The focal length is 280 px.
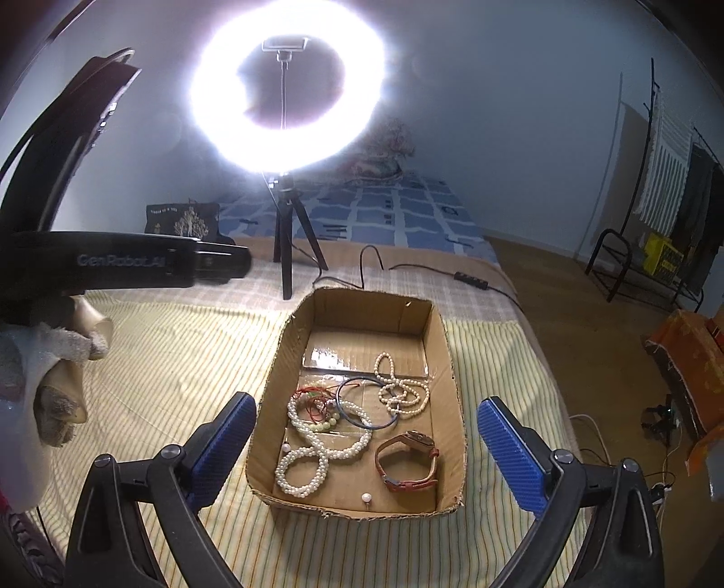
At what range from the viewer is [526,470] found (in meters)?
0.07

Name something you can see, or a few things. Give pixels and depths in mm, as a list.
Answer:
- cardboard box (446, 362): 288 mm
- striped cloth (172, 362): 317 mm

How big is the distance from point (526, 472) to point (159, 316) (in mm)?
509

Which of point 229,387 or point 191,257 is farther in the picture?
point 229,387

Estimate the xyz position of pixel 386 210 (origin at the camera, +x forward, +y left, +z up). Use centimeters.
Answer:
(87.8, -7.4, 34.5)

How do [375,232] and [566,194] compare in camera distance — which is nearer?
[375,232]

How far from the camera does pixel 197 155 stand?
2.527 ft

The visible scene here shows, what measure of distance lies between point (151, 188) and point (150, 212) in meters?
0.30

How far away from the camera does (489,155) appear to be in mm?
1358

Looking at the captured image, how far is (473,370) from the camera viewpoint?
344 mm

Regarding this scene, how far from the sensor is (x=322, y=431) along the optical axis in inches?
10.50

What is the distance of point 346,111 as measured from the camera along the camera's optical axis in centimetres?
30.6

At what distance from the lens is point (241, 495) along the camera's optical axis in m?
0.21

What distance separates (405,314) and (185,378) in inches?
12.07

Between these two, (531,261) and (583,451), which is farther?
(531,261)

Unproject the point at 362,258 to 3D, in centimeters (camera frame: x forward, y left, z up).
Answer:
(56.6, 0.4, 11.6)

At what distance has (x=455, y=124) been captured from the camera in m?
1.27

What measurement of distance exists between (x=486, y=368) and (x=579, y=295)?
1383mm
